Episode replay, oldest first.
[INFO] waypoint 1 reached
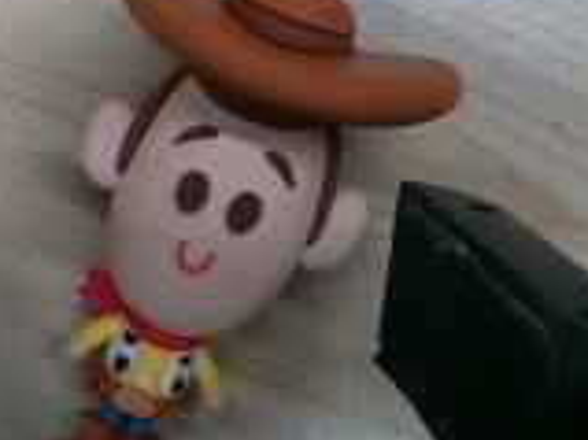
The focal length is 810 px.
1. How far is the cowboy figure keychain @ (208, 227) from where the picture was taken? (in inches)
The depth is 3.6 inches.
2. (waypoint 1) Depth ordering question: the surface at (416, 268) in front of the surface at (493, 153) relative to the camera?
Yes
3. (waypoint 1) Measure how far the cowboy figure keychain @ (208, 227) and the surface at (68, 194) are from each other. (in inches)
I get 1.1 inches.
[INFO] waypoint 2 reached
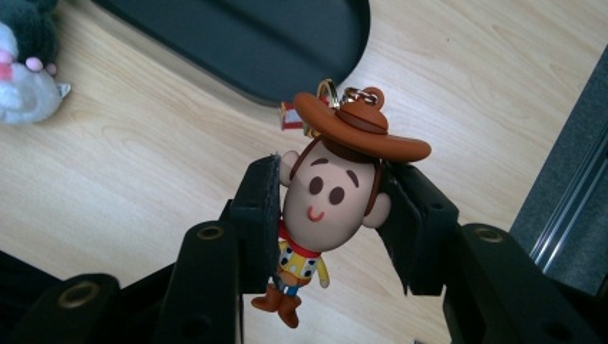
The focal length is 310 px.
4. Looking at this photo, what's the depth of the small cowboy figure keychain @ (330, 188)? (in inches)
Somewhere near 3.4 inches.
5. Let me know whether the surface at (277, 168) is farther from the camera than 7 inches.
No
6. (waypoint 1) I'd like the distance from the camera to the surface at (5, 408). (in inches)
Roughly 4.4 inches from the viewpoint.
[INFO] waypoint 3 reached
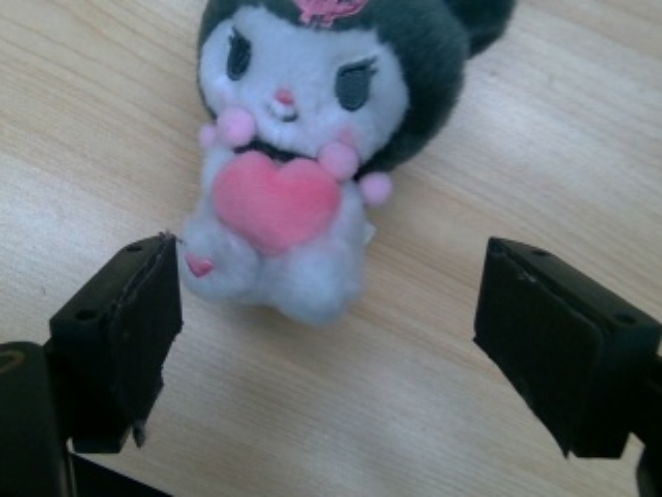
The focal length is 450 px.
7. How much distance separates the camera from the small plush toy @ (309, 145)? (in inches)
It's about 4.5 inches away.
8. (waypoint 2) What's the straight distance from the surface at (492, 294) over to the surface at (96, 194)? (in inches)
My estimate is 12.7 inches.
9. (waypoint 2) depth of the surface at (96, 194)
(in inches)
It's roughly 11.3 inches from the lens.
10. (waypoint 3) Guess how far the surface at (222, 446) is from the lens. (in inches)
Roughly 6.5 inches from the viewpoint.
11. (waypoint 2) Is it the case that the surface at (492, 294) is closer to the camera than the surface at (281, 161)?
Yes
